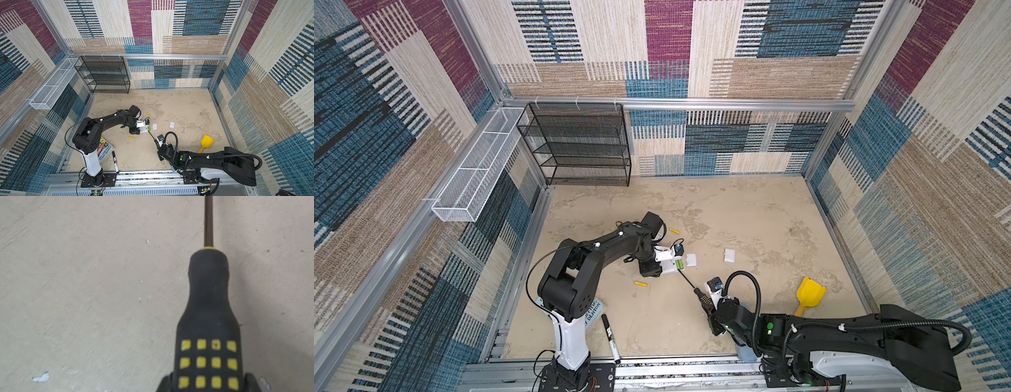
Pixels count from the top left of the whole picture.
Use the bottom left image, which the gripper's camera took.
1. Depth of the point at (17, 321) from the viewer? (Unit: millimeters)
181
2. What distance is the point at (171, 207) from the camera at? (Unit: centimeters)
17.2
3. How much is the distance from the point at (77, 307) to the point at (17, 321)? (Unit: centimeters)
3.9
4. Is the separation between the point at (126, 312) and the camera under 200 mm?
yep
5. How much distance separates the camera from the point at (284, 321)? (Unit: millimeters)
134
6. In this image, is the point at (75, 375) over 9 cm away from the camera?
yep
